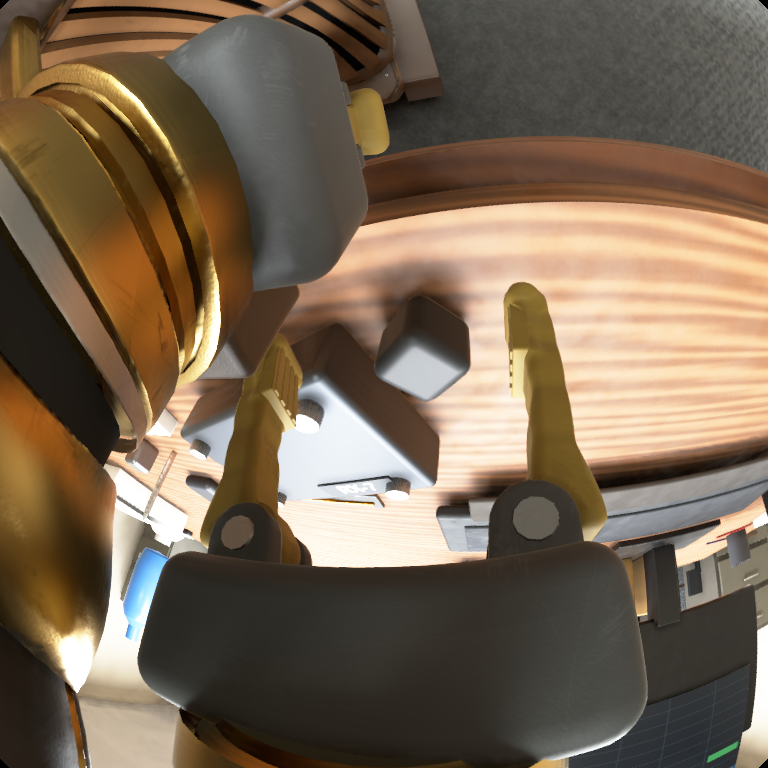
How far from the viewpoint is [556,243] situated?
0.163 metres

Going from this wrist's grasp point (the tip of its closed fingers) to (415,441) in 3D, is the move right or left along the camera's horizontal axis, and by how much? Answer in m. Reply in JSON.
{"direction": "right", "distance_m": 0.023}

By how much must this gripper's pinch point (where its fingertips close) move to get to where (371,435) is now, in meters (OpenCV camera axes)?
(-0.014, 0.059, 0.103)

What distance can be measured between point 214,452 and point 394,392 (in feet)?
0.711

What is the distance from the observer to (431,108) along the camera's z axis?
614 mm

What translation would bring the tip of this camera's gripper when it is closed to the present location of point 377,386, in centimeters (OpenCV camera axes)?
(-0.9, 2.3, 11.5)

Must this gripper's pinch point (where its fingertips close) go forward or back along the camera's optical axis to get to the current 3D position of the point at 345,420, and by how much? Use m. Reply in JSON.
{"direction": "forward", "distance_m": 0.093}

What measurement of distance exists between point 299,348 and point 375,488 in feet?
0.500

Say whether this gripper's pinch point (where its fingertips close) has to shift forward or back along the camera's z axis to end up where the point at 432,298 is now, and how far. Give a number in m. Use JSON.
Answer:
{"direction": "forward", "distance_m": 0.076}

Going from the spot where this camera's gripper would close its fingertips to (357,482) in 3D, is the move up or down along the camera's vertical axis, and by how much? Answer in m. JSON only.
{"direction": "down", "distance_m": 0.115}

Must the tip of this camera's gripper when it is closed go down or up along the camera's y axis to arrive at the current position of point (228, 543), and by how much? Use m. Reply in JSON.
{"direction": "down", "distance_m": 0.058}

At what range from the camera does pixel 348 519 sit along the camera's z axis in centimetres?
60.4

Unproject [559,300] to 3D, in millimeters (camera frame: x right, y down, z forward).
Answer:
(118, -56, 191)

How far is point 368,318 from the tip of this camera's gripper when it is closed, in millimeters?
102

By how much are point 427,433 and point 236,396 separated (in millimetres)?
176

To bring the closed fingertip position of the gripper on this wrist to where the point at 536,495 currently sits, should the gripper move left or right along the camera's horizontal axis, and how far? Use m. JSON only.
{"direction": "right", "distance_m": 0.025}

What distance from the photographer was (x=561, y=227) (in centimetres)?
15.5

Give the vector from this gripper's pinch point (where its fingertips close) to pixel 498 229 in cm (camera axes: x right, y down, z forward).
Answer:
(6.2, -6.9, 3.2)

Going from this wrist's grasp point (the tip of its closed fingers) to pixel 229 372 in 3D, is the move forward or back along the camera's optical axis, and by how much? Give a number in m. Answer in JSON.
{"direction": "back", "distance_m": 0.064}

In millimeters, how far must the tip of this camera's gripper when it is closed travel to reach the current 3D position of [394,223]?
84
